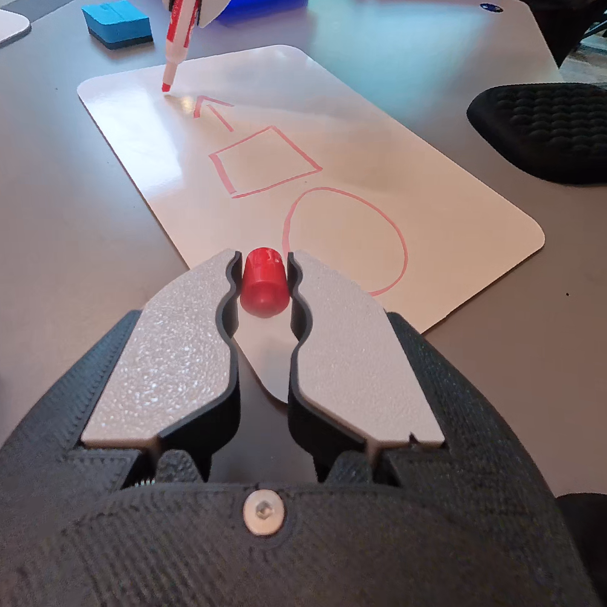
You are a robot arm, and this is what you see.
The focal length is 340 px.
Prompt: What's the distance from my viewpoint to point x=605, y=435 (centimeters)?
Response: 18.7 cm

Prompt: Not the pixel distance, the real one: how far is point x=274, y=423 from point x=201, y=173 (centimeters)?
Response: 17.2 cm

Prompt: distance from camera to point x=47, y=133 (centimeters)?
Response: 22.2 cm

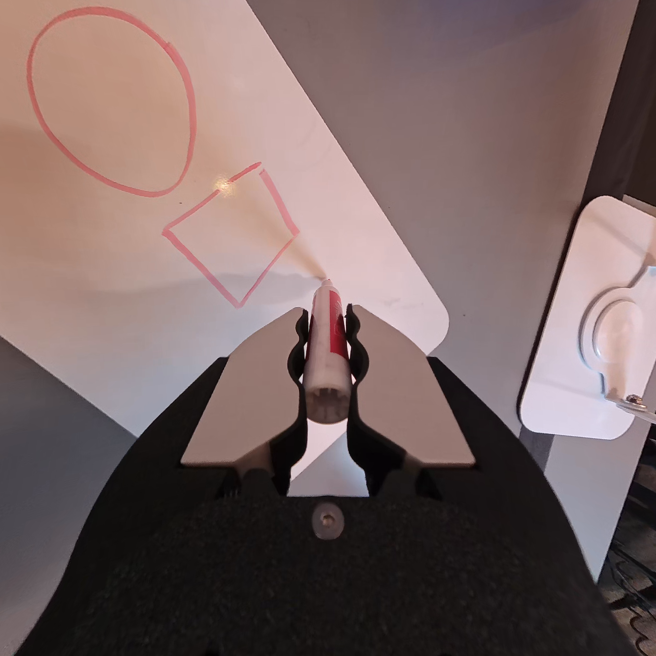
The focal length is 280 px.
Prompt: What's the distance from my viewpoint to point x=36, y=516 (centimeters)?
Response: 17.6 cm

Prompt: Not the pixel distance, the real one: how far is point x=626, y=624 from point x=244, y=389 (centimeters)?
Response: 276.3 cm

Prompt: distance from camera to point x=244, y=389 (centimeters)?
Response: 8.2 cm

